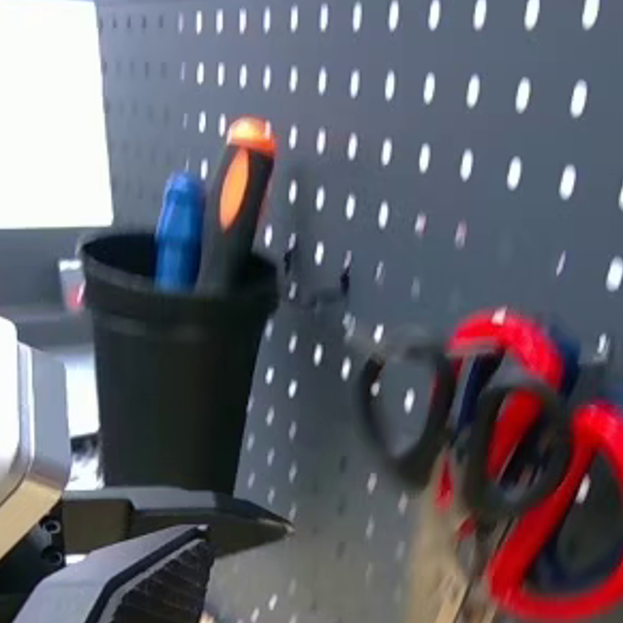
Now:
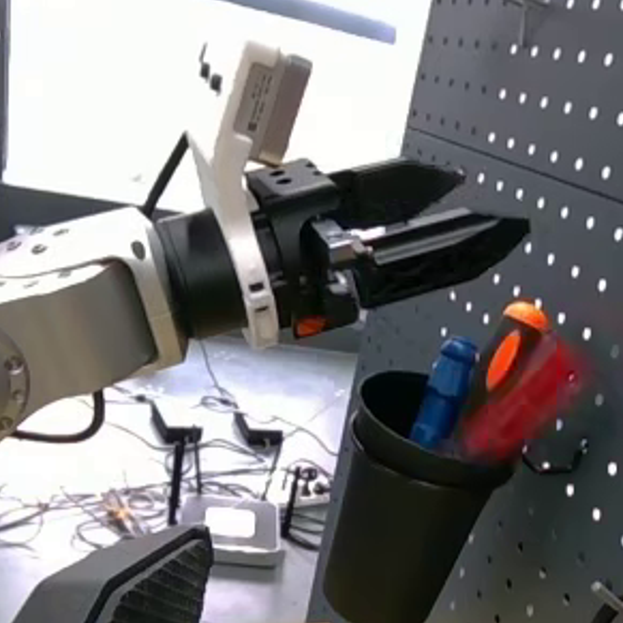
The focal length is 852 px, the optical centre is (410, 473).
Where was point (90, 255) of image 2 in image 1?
out of view
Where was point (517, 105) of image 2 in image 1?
out of view
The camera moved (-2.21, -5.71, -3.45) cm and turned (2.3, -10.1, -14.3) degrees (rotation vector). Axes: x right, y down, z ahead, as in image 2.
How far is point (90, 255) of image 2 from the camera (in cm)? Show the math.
In image 1: out of view, so can't triangulate
Depth ≈ 29.0 cm
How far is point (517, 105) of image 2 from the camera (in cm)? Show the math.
In image 1: out of view, so can't triangulate
Depth ≈ 44.6 cm
